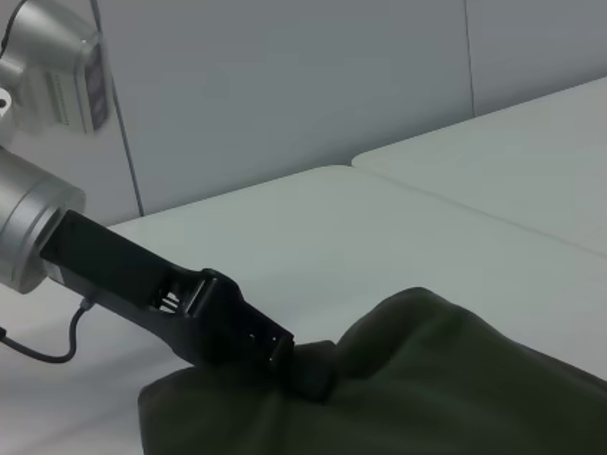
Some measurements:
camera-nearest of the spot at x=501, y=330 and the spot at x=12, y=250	the spot at x=12, y=250
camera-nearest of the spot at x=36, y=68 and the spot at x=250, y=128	the spot at x=36, y=68
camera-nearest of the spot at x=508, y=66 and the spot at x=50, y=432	the spot at x=50, y=432
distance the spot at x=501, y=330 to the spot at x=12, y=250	26.8 centimetres
